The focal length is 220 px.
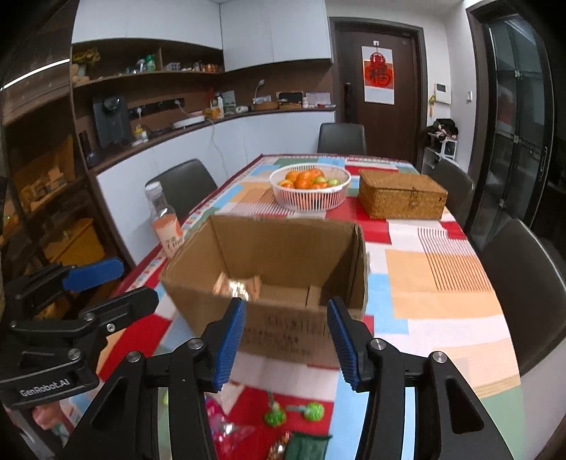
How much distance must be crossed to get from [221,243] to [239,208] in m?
0.33

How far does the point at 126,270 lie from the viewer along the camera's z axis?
3.396 ft

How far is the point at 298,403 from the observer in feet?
0.75

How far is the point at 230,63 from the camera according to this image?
1491 millimetres

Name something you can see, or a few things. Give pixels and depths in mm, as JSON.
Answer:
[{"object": "pink drink bottle", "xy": [166, 226], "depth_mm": 422}, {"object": "open cardboard box", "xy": [272, 269], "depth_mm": 367}, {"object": "snack packet", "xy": [237, 287], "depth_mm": 355}, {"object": "woven lidded box", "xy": [401, 194], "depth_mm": 509}]

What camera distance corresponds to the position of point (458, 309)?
300mm

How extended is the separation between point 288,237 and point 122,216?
0.97 metres

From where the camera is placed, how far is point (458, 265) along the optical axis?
38.5 centimetres

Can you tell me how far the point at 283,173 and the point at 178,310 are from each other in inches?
23.53

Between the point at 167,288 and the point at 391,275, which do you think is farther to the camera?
the point at 391,275

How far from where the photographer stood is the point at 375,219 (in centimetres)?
56.1

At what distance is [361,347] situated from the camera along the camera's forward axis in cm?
7.8

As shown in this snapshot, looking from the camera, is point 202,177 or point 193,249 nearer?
point 193,249

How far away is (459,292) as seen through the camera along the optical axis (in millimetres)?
328

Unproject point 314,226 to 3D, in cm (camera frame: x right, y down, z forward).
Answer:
(3.9, -2.4, 29.8)

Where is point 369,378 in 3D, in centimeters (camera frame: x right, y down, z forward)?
(3.0, 4.9, 6.5)

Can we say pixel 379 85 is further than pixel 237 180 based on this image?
Yes

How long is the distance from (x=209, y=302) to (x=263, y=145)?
204.8cm
